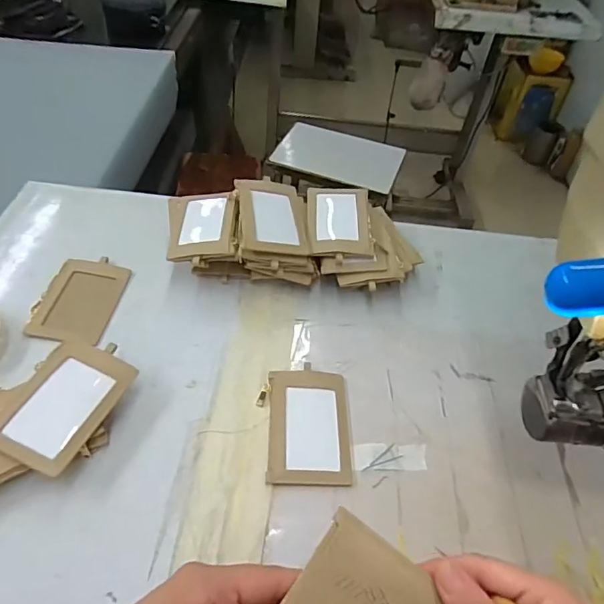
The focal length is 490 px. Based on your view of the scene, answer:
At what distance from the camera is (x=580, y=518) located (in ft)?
1.379

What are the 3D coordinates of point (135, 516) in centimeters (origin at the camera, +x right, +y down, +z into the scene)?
(-13.3, 17.1, 39.0)

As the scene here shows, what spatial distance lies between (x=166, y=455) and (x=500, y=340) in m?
0.359

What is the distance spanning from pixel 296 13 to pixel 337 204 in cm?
195.4

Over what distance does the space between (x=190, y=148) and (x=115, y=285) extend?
984mm

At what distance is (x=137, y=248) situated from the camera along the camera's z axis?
22.85 inches

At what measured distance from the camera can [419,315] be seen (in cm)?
55.6

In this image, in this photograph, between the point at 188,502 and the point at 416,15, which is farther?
the point at 416,15

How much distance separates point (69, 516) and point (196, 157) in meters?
1.136

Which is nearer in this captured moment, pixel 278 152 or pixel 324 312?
pixel 324 312

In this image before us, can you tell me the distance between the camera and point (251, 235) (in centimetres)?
51.3

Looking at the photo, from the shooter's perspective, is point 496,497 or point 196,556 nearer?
point 196,556

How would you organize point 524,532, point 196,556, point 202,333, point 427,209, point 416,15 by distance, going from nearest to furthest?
point 196,556, point 524,532, point 202,333, point 416,15, point 427,209

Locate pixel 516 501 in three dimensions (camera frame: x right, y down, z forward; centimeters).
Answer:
(18.6, 17.3, 42.5)

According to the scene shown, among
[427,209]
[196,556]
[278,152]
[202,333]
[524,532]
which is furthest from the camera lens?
[427,209]

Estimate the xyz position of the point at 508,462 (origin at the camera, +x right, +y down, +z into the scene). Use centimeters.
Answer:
(19.0, 14.7, 45.0)

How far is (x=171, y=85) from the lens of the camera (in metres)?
1.016

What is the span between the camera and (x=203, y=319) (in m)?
0.526

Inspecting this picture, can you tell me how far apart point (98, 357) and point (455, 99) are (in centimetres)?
215.1

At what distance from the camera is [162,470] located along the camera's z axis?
16.35 inches

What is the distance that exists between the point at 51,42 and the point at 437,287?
3.494 ft

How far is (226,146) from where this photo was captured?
1.649 metres

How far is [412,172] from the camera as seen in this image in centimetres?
186.5
